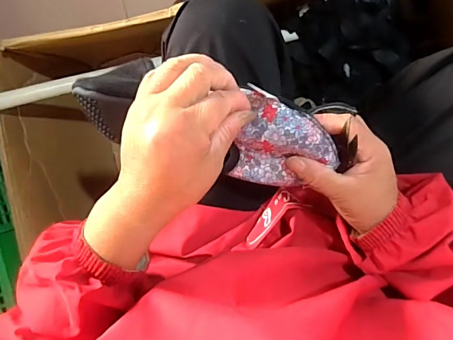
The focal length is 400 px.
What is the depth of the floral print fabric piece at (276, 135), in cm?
35.4
